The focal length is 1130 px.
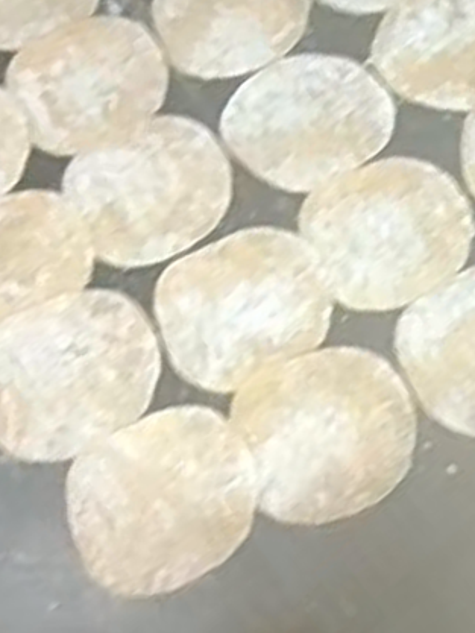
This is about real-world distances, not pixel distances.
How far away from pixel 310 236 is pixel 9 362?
158 mm

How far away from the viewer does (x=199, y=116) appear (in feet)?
1.924

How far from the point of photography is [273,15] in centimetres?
60.8

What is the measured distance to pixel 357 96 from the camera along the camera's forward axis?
0.588m

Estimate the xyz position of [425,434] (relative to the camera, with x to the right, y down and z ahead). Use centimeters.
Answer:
(8.6, 5.4, 51.7)

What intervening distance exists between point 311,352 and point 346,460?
0.179 feet

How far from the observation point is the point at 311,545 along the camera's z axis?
0.498 metres

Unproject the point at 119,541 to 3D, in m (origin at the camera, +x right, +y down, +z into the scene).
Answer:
(-0.053, 0.100, 0.504)

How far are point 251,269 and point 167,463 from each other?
0.342 ft

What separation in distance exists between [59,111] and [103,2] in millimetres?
74

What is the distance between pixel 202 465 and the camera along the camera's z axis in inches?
20.25

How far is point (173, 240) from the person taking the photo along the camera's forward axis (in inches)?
22.10

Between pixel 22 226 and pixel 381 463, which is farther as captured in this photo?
pixel 22 226

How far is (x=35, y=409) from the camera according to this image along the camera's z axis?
0.526 meters

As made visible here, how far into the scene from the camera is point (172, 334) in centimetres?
53.9

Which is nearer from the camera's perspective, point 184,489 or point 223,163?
point 184,489

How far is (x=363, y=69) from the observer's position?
23.36 inches

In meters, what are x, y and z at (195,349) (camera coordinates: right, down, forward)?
(-0.020, 0.016, 0.536)

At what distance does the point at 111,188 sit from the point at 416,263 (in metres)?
0.158

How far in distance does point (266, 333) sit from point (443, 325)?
8.5cm
